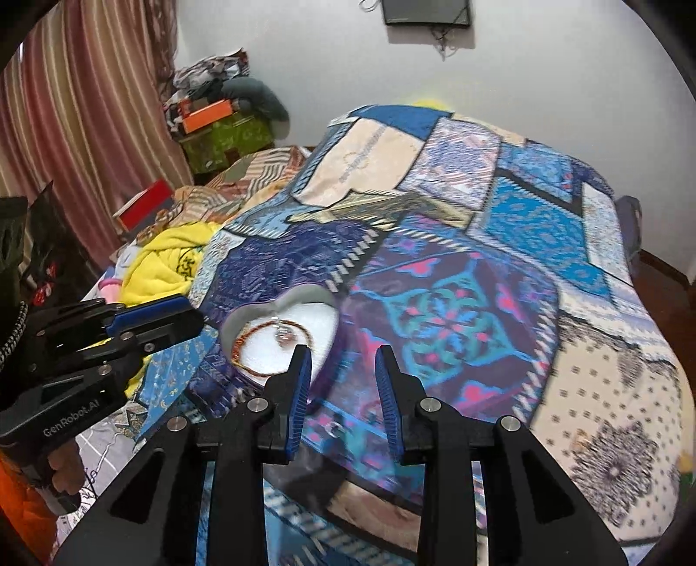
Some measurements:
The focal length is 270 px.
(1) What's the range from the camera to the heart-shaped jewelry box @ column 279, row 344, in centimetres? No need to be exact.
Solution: It's 20 cm away.
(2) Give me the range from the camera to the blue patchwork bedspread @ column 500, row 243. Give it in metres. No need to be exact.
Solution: The camera is 0.29 m from the blue patchwork bedspread @ column 500, row 243.
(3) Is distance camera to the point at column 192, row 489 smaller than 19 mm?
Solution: No.
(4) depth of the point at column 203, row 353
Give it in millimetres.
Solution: It's 285 mm away.
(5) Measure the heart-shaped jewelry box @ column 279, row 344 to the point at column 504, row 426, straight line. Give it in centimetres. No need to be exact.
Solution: ~17 cm
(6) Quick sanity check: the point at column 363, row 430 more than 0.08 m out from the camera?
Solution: Yes.
